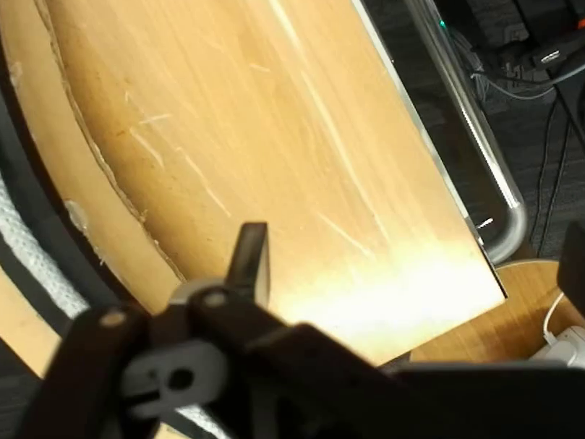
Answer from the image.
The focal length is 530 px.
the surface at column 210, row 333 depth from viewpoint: 10.8 centimetres
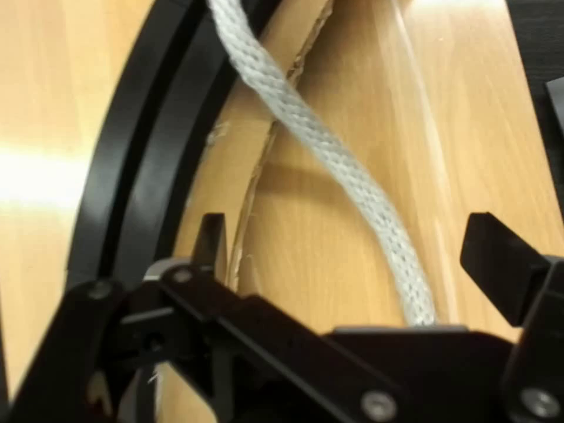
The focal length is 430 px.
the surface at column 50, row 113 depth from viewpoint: 41.9 centimetres
